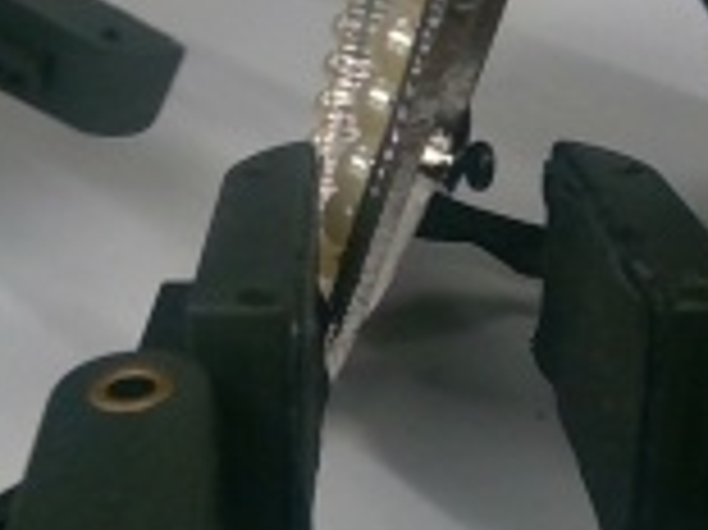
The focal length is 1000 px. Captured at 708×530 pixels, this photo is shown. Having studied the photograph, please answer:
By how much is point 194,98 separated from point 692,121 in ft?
0.382

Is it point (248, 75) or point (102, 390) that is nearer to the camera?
point (102, 390)

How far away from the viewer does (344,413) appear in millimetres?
181

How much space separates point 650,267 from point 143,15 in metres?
0.216

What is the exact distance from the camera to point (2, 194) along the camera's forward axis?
0.229m

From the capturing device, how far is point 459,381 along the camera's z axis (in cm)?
18.2

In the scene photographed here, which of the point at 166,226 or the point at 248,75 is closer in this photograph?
the point at 166,226

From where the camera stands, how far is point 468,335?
188mm

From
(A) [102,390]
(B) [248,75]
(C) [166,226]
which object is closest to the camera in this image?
(A) [102,390]

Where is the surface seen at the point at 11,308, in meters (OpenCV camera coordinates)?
(-0.071, 0.009, 0.207)

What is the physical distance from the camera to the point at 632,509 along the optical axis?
0.078 m

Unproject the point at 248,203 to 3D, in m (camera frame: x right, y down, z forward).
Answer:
(-0.009, -0.006, 0.090)

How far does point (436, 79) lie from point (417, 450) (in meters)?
0.096

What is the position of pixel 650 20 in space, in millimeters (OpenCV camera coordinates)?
(73, -60, 239)

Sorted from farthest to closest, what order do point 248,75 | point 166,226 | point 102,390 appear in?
point 248,75 → point 166,226 → point 102,390

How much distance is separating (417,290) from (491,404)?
0.029m

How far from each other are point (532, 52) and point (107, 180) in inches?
4.13

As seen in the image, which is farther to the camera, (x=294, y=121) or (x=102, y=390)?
(x=294, y=121)

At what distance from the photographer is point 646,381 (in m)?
0.074

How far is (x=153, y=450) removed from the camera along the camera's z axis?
0.208ft

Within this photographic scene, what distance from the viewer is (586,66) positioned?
0.231 metres

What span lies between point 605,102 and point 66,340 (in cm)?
12.7

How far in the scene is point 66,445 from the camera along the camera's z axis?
6.4cm
